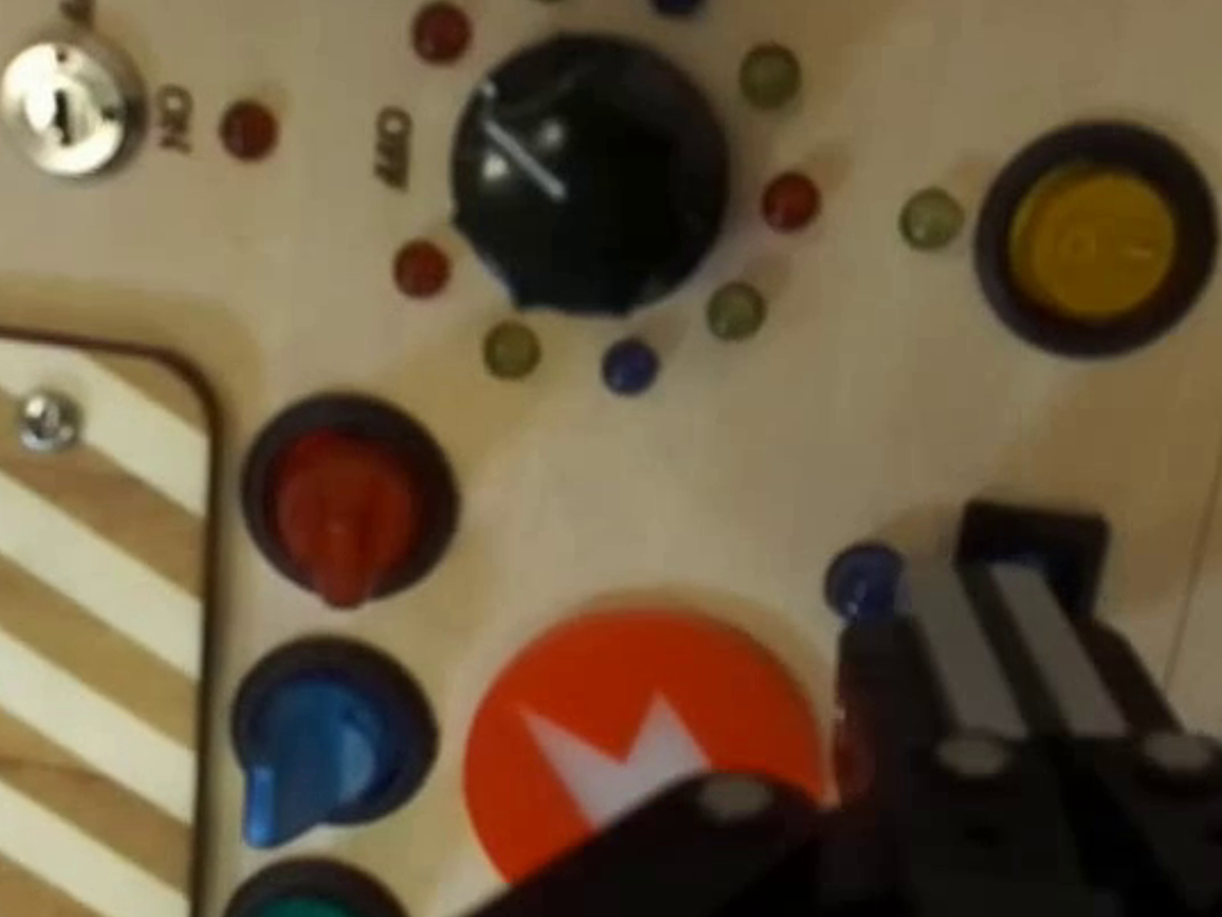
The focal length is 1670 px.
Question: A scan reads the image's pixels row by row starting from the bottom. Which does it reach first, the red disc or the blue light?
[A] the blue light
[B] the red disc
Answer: B

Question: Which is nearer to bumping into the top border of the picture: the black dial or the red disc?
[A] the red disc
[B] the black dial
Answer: B

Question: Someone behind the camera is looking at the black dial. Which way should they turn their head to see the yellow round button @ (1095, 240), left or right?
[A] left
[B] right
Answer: B

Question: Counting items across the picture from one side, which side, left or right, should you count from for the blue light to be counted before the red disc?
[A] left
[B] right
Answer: B

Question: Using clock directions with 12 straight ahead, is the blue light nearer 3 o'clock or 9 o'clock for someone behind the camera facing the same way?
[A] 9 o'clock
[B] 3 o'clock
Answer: B

